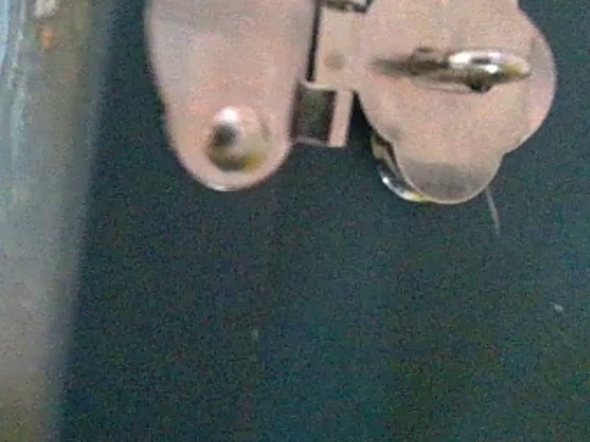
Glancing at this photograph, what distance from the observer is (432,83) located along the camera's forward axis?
64 millimetres

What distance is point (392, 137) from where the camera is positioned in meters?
0.064

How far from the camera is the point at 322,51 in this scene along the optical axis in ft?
0.197

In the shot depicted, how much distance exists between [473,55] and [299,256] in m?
0.025

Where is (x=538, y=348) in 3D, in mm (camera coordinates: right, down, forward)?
(27, 14, 78)

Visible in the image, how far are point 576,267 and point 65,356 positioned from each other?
55 millimetres

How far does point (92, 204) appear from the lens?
5.6cm

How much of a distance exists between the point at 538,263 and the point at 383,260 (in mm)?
20

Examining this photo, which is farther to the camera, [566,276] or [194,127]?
[566,276]

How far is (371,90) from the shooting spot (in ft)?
0.205

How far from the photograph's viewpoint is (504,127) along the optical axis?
0.226ft

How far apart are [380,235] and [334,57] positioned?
0.71 inches

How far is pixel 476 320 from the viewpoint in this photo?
0.074 meters

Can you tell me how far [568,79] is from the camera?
7.5 cm

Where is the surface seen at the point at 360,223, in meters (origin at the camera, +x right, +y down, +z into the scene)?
(0.006, 0.000, 0.066)

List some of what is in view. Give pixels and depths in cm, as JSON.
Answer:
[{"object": "silvery hasp", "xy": [350, 42], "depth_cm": 6.1}]
